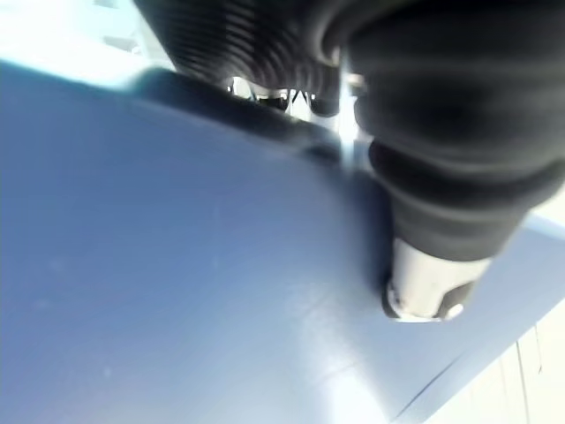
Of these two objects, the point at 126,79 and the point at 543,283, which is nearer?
the point at 126,79

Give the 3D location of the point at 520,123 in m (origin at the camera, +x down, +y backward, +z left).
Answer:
(-0.019, -0.049, -0.041)

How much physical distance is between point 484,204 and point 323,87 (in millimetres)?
54

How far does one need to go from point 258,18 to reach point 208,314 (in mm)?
89

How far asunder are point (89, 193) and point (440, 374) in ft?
0.624

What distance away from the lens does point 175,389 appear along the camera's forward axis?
12.1 centimetres

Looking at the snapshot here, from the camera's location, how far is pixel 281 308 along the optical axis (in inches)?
4.03

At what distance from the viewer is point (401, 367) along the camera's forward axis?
14.8 centimetres

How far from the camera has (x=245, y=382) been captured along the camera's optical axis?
0.129 metres

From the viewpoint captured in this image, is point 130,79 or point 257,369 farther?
point 257,369

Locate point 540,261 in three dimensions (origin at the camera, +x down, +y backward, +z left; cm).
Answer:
(1.5, -12.5, -11.4)

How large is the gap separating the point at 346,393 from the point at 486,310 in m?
0.085

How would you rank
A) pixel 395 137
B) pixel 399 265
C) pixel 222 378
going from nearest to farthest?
pixel 395 137
pixel 399 265
pixel 222 378

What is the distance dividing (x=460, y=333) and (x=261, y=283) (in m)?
0.112

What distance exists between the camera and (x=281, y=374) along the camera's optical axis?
13.2 cm

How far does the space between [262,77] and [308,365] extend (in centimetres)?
12.0

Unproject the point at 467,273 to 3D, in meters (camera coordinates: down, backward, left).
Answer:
(0.013, -0.080, -0.052)

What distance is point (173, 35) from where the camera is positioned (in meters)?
0.074

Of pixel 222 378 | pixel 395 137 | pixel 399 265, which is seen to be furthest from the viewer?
pixel 222 378

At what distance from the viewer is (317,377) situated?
0.456ft

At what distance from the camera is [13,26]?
0.065 metres

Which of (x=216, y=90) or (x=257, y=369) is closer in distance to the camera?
(x=216, y=90)

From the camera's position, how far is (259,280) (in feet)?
0.306
